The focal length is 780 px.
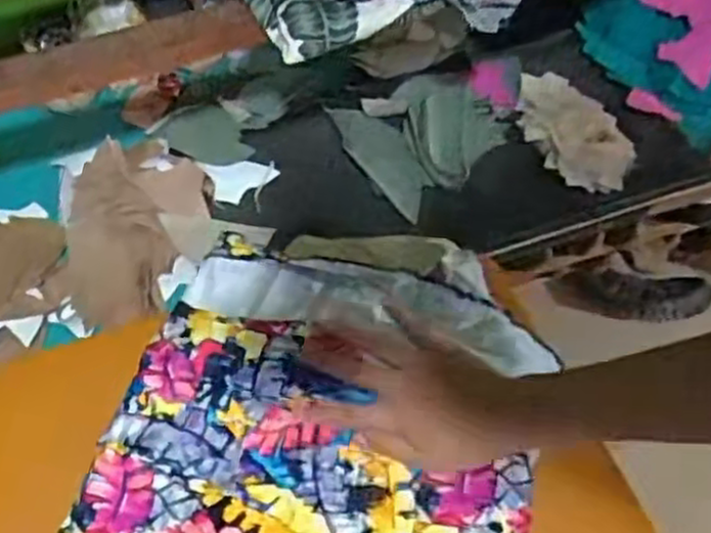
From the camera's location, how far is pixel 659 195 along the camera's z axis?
34.05 inches

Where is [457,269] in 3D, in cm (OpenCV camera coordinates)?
(7.4, 0.2, 60.9)

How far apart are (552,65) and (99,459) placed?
0.688 m

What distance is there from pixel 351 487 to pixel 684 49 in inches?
26.99

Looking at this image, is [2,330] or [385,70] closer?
[2,330]

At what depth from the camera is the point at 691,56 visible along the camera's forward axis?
0.956 meters

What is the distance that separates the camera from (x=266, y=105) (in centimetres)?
87.9

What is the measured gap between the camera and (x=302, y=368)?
0.585 metres

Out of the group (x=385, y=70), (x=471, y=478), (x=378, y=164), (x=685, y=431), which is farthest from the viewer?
(x=385, y=70)

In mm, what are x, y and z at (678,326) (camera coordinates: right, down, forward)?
(558, 104, 1479)

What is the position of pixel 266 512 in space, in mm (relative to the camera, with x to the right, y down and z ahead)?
(-63, 168, 540)

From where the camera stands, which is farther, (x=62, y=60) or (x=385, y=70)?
(x=385, y=70)

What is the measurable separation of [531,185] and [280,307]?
35.9cm

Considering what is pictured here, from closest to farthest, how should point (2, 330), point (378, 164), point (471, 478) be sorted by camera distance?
point (471, 478)
point (2, 330)
point (378, 164)

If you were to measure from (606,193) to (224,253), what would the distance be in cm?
42.8

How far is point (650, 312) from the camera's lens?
147.3 cm

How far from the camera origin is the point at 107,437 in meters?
0.535

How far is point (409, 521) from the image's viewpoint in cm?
54.5

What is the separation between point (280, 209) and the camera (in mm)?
817

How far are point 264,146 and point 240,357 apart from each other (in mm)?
344

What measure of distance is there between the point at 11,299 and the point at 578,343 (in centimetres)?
106.1

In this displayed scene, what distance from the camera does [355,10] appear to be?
0.596m

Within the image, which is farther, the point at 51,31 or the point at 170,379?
the point at 51,31
